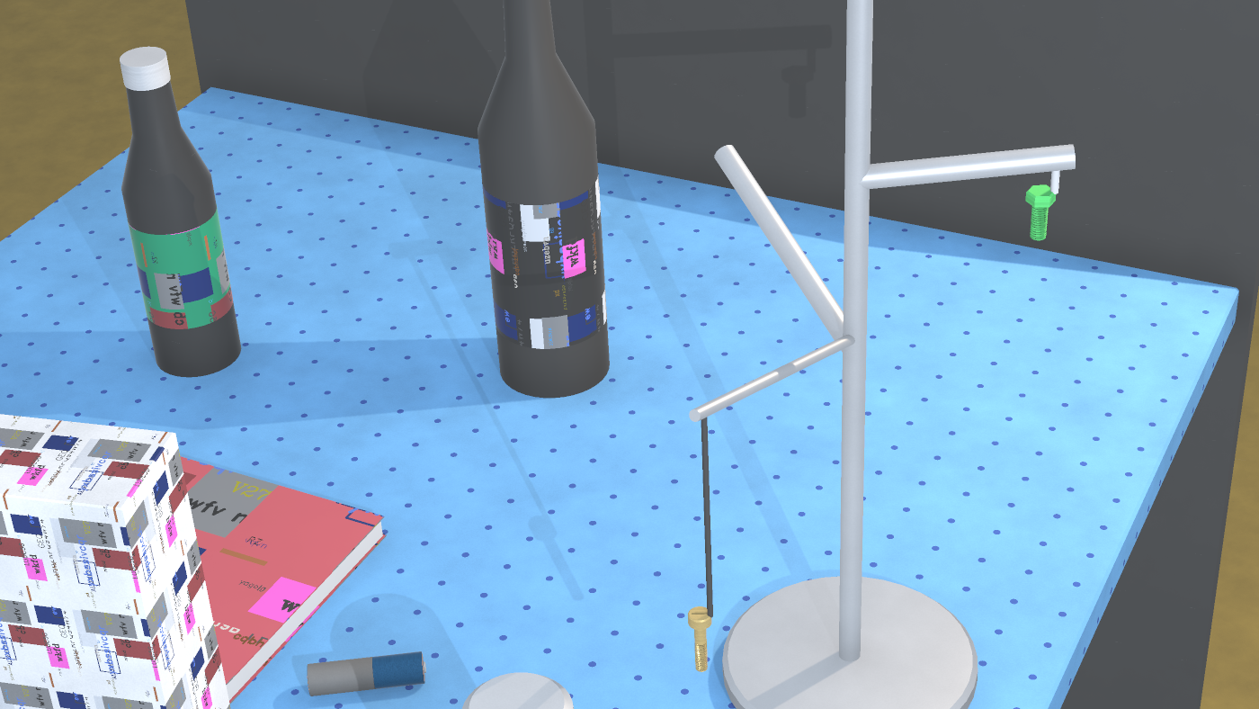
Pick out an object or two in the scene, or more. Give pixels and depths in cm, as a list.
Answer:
- bottle [174,228]: 142.9 cm

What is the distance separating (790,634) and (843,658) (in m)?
0.036

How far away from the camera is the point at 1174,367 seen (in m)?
1.451

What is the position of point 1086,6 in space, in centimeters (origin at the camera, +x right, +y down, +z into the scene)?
(31.2, -23.7, 146.7)

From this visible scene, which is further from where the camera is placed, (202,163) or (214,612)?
(202,163)

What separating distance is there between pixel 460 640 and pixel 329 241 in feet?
1.579

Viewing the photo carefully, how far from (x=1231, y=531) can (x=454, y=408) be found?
1481 millimetres

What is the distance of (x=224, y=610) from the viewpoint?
4.135ft

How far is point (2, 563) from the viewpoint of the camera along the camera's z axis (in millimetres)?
941

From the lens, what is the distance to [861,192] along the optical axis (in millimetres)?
1035

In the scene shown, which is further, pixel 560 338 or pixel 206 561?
pixel 560 338

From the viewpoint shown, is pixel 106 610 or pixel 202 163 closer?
pixel 106 610

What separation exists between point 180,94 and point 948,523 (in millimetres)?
2700

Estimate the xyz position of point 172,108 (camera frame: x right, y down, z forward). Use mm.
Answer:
(-299, -161, 1406)

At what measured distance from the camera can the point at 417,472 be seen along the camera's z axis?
1.390 metres

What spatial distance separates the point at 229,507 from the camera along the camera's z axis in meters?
1.343

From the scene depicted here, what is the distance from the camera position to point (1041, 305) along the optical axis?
1522 millimetres

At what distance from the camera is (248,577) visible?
4.215 ft
